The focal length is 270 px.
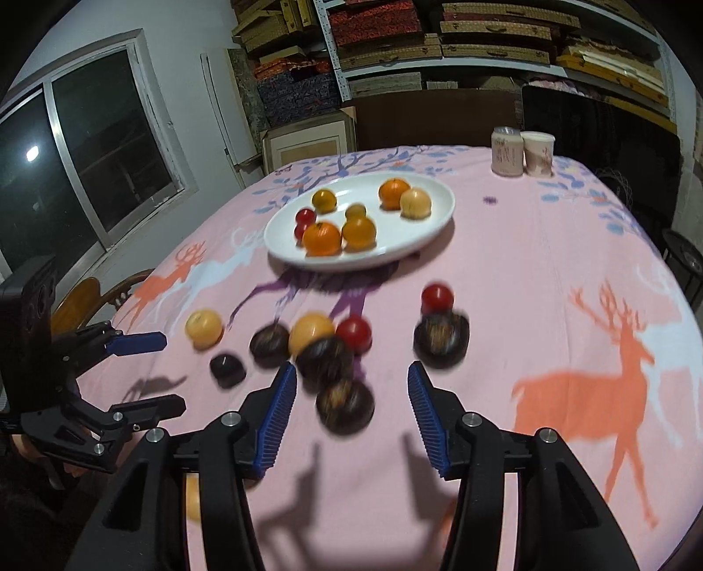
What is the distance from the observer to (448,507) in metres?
0.118

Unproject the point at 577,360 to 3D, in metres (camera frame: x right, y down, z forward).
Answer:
(0.178, 0.048, 0.157)

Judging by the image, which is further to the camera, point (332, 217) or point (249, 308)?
point (332, 217)

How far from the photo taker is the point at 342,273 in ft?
0.988

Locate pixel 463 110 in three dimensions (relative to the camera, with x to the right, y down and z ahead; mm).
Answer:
(529, -911, 993)

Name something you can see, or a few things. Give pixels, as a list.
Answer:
- chair (84, 303)

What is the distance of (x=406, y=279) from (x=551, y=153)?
42.1 cm

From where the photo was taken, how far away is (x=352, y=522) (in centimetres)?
12.4

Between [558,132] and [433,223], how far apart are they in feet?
3.736

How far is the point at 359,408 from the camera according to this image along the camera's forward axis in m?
0.166

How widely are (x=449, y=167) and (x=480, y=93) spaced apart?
0.912 meters

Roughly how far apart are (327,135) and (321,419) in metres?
1.493

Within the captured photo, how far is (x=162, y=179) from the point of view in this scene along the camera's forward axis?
1.120 m

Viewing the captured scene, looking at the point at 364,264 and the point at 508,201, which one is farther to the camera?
the point at 508,201

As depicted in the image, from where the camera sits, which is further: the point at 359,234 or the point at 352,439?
the point at 359,234

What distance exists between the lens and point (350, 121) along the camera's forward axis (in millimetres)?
1205

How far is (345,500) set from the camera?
0.445 feet

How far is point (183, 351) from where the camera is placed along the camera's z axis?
266mm
